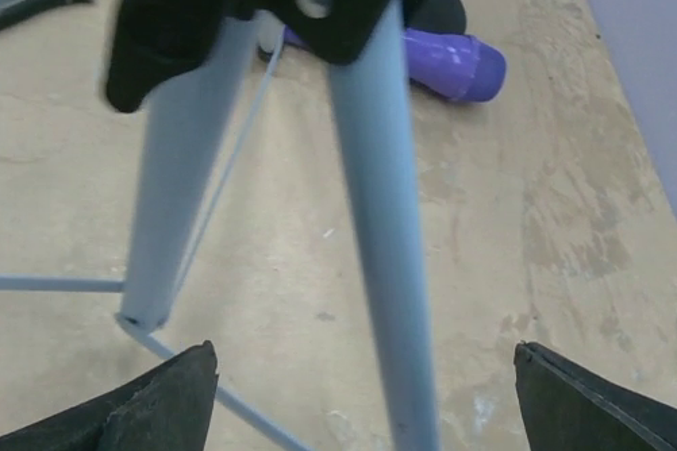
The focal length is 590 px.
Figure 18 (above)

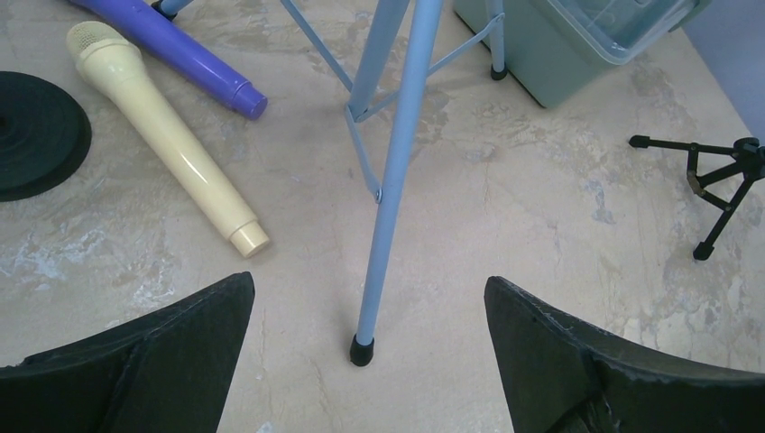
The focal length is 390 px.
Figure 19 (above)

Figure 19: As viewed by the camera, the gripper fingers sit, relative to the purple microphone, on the right.
